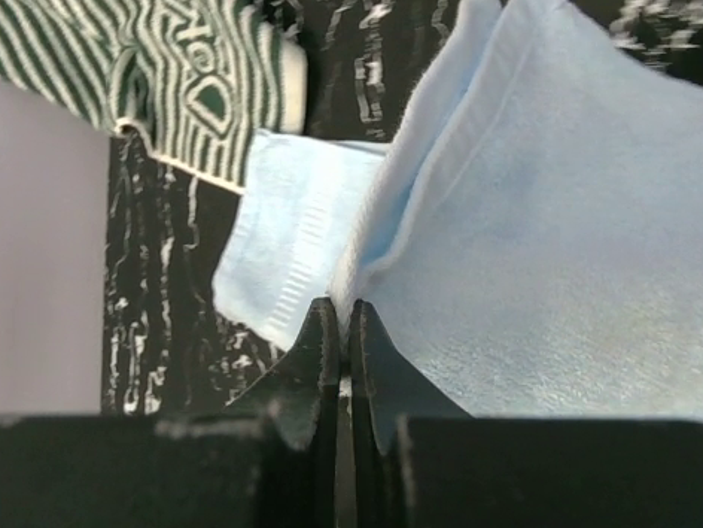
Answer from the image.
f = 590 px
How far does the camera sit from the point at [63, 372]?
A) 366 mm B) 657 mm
B
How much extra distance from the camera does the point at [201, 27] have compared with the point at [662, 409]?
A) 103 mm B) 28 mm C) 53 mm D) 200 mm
D
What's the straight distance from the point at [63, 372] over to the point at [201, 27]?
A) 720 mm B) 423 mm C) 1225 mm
B
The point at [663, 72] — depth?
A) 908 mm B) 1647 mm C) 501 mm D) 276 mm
D
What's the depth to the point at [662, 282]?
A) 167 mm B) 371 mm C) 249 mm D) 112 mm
C
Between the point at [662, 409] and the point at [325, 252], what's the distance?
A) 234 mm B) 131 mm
A
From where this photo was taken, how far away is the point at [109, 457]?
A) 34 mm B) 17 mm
A
